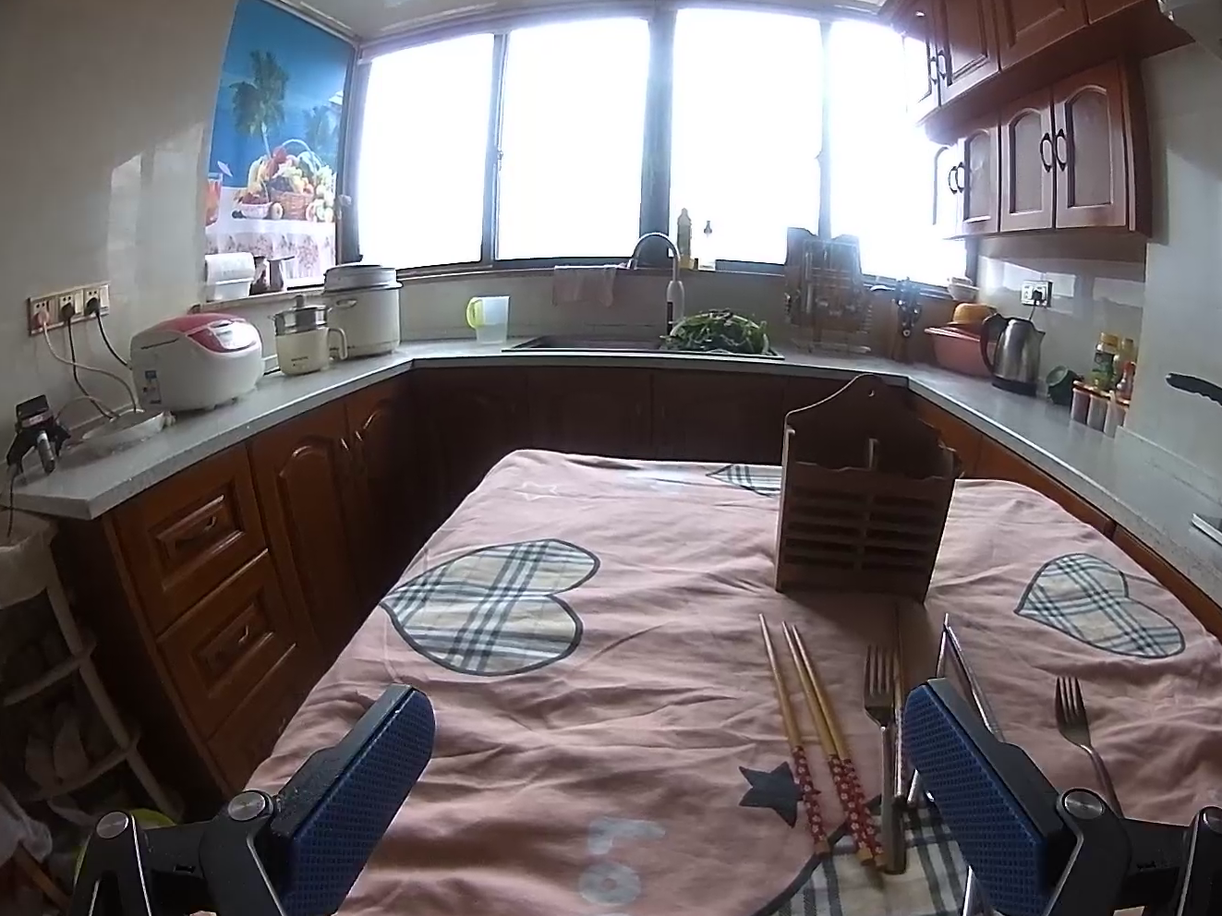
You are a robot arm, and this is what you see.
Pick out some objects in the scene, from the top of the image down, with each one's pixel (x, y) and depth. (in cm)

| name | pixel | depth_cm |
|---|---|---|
| white rice cooker | [361, 301] | 146.8 |
| green leafy vegetable | [730, 331] | 165.5 |
| electric kettle | [1010, 347] | 140.8 |
| white electric pot | [307, 351] | 130.2 |
| wooden utensil holder | [866, 490] | 44.4 |
| metal fork | [881, 671] | 38.0 |
| metal fork | [1070, 715] | 31.5 |
| wooden chopstick | [845, 777] | 28.9 |

